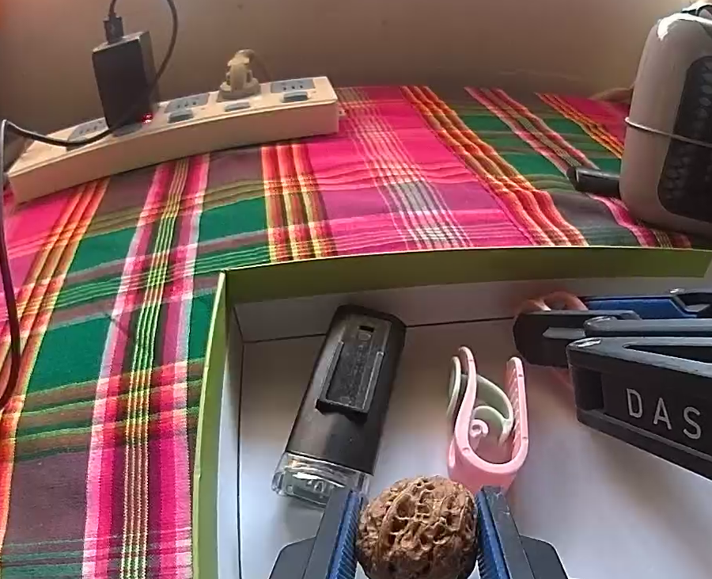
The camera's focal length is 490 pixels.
Q: Is the point at (581, 471) nearer the camera than the point at (649, 76) is?
A: yep
Q: Is the point at (564, 52) nearer the camera than the point at (43, 462) is?
A: nope
Q: Is the point at (196, 363) nearer the camera than the point at (101, 198) is?
A: yep
Q: I want to know how far the point at (708, 83) is from the camera. Tell me briefly.
A: Roughly 19.0 centimeters from the viewpoint.
Q: Between the point at (564, 52) and the point at (196, 363), how far is it? Answer in a sentence.
A: That's roughly 50.7 centimeters.
